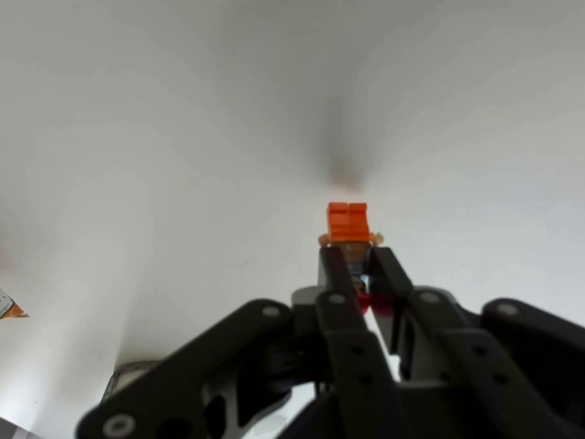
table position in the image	x=117, y=153
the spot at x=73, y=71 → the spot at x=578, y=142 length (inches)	7.2
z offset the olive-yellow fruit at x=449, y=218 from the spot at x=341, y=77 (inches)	Not in view.
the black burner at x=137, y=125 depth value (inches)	Not in the image.
